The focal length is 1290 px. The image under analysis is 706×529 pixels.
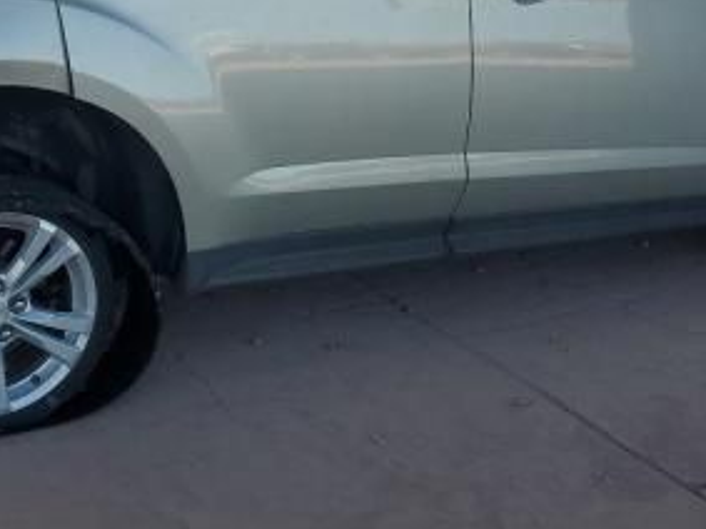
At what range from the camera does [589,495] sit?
3294mm

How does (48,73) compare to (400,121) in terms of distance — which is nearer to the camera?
(48,73)

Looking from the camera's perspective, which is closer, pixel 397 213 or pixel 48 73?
pixel 48 73

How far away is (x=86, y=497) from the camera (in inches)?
122

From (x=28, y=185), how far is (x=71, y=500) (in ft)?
2.56

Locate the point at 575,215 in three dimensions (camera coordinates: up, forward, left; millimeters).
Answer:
(159, 4186, -703)

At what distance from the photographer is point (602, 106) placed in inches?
159

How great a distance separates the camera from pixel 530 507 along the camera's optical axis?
321 cm

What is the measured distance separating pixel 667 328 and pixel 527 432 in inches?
39.4

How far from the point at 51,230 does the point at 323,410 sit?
0.93 metres

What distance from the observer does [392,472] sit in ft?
10.9

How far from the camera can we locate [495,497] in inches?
128

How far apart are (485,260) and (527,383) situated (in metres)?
1.06

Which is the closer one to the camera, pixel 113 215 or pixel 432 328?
pixel 113 215

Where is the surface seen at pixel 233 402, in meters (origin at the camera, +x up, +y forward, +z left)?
(-0.39, 3.64, 0.34)

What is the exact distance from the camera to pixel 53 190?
3223 millimetres

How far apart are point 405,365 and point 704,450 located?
88 centimetres

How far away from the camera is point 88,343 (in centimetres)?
338

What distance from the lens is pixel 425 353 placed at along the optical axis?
4.05 m

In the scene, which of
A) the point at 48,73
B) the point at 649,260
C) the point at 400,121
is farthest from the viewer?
the point at 649,260

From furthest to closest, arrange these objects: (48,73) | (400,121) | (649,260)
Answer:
(649,260) > (400,121) > (48,73)

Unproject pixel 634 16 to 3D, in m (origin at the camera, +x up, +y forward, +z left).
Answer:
(0.77, 4.03, -0.87)

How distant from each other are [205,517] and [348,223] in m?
1.04
